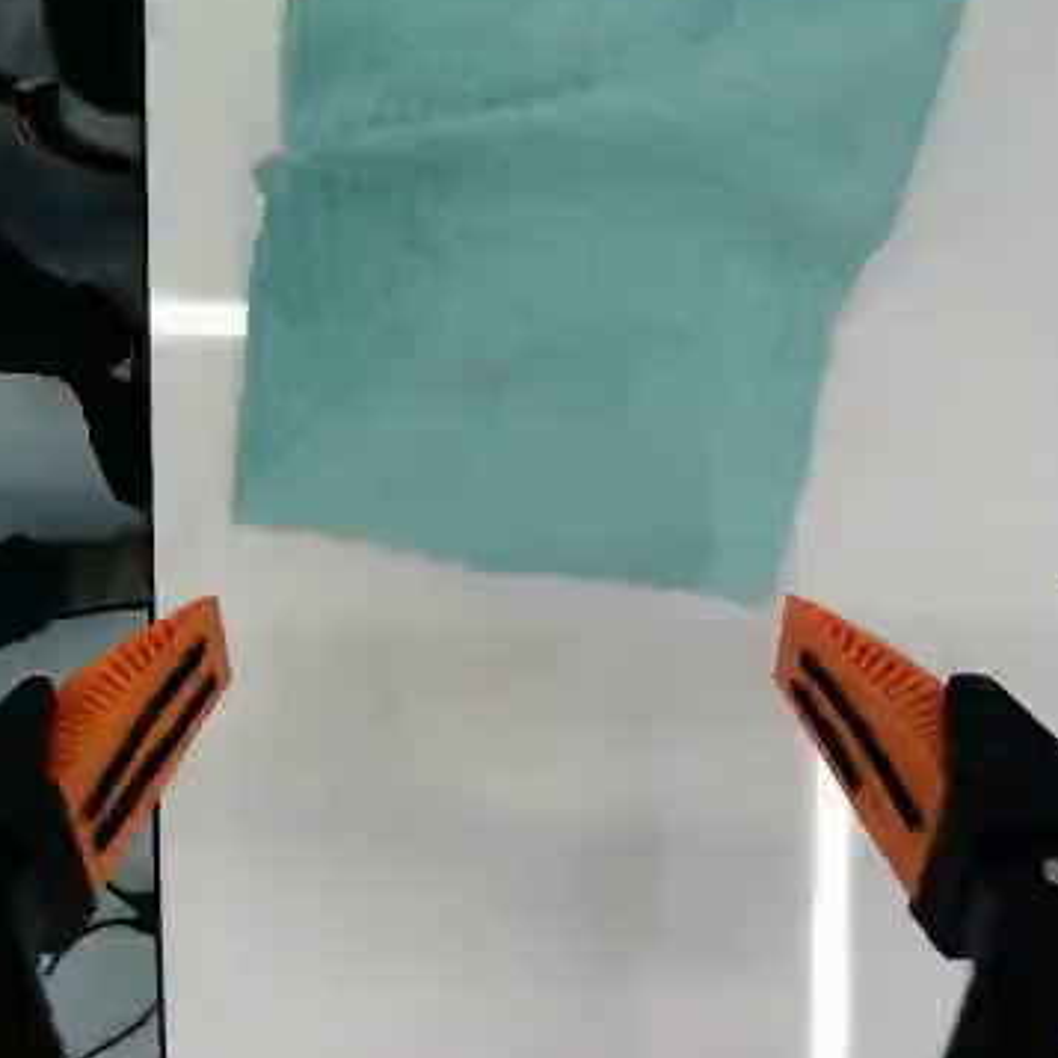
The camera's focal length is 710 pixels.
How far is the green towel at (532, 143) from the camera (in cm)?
20.0
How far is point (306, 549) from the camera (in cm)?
21.6
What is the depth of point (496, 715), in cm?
21.6
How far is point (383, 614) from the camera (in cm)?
21.6
